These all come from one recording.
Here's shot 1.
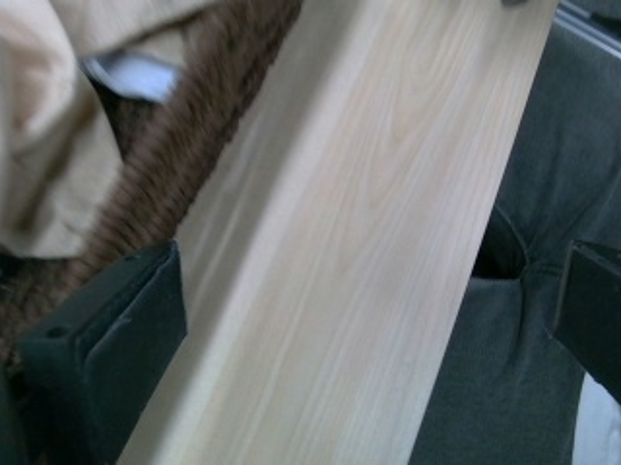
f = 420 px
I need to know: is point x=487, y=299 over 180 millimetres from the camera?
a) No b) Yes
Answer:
b)
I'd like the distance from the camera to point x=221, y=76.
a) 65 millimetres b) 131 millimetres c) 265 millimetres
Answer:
b)
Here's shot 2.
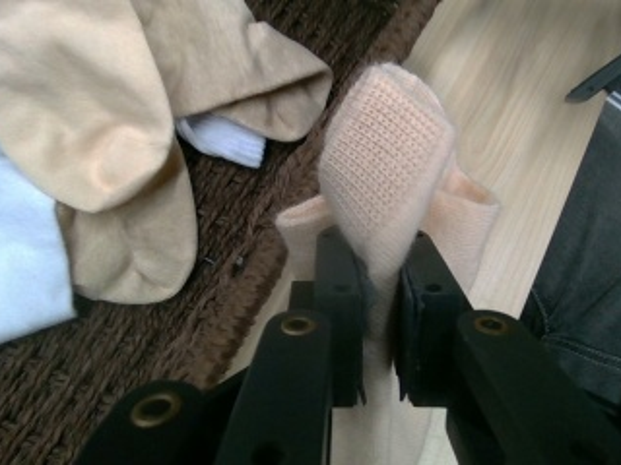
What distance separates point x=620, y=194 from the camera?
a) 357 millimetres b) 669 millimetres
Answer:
a)
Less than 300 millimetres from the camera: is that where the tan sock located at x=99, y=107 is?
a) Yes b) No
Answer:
a)
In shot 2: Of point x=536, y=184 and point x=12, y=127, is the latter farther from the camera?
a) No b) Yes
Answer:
a)
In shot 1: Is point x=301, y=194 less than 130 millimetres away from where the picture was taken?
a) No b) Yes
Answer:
a)
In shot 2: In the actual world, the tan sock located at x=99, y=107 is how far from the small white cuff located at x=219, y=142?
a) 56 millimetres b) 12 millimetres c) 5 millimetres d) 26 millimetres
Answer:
a)
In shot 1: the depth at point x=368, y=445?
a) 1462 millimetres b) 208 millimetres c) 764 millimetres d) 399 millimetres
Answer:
b)
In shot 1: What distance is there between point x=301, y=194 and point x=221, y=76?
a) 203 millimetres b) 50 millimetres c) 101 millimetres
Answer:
c)
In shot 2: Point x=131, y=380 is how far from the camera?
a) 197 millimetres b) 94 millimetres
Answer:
a)
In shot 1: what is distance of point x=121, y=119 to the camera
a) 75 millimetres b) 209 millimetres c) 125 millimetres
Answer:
b)
